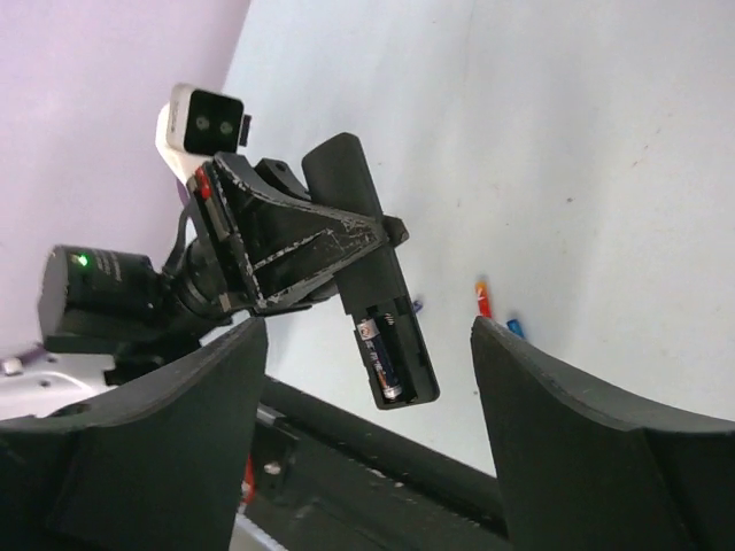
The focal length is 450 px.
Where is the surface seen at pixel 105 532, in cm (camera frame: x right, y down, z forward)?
(-4.0, 3.7, 6.6)

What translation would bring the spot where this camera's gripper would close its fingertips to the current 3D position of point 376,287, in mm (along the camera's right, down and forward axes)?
(3, -12, 91)

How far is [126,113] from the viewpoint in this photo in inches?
26.41

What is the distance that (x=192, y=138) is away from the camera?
0.955ft

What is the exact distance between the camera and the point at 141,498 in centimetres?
7.1

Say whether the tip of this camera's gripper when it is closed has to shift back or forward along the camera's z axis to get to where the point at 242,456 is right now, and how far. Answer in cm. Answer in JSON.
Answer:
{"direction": "back", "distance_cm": 2.6}

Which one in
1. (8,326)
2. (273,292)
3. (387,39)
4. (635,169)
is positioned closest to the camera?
(273,292)

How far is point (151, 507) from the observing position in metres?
0.074

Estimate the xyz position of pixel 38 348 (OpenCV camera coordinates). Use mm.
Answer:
(-235, 49, 312)

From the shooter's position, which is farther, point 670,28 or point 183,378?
point 670,28

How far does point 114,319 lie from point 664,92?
45.3cm

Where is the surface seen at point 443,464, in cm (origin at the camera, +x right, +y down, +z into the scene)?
(6.5, 16.9, 40.8)

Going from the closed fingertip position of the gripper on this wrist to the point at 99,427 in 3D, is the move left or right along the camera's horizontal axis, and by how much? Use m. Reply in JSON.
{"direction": "left", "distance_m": 0.037}

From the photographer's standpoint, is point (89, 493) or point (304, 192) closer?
point (89, 493)

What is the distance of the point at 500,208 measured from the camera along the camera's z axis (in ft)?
1.396

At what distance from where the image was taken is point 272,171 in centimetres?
29.6

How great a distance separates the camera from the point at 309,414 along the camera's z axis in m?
0.507

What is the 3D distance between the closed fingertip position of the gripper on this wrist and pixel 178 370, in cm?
6.5

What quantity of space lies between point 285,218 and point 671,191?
0.982ft

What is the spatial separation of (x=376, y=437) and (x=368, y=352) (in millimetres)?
244

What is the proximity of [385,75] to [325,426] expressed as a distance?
16.50 inches

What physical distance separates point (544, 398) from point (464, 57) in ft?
1.574

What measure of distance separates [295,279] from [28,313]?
1.870 ft

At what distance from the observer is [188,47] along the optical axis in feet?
2.381

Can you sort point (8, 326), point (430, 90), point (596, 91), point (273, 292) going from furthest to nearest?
point (8, 326), point (430, 90), point (596, 91), point (273, 292)

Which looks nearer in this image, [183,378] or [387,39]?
[183,378]

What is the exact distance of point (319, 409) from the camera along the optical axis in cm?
50.1
